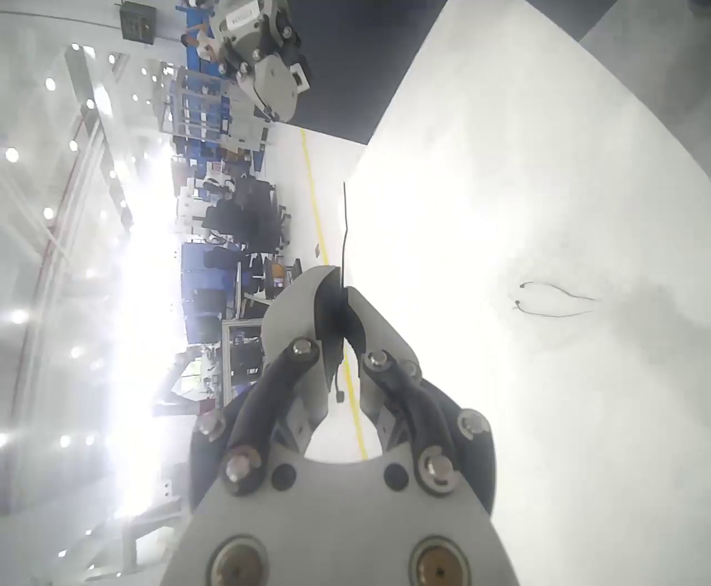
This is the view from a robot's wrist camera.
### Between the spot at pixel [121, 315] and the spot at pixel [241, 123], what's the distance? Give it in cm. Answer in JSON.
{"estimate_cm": 451.2}

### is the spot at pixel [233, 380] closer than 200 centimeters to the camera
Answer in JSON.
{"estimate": false}

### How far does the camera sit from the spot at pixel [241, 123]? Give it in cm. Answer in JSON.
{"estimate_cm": 499.8}

